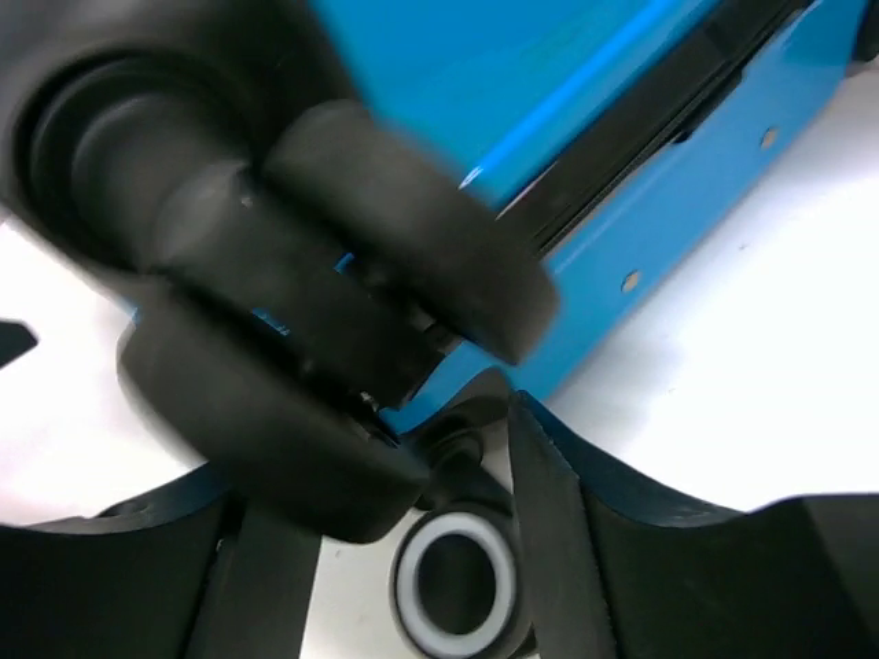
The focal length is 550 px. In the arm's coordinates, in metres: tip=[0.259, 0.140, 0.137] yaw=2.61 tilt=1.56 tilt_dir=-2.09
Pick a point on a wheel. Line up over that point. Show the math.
Wheel: pixel (337, 157)
Spot straight below the gripper: (531, 536)
Gap right in the image ≈ 0.017 m (measured in the arm's xy plane; from this camera angle, the point appears left of the landing spot)
Gap up in the image ≈ 0.001 m
Image right, in the arm's axes = (cos(yaw), sin(yaw)) = (cos(2.61), sin(2.61)) = (-0.862, 0.507)
Image up, in the arm's axes = (-sin(yaw), cos(yaw)) = (-0.507, -0.862)
Move = gap right × image right + gap up × image up = 0.017 × (-0.862, 0.507) + 0.001 × (-0.507, -0.862) = (-0.015, 0.008) m
New position = tip + move = (0.259, 0.140) + (-0.015, 0.008) = (0.244, 0.148) m
Length of the move = √((-0.015)² + 0.008²) = 0.017 m
Lined up before the move (within 0.02 m)? 0.017 < 0.02, so yes
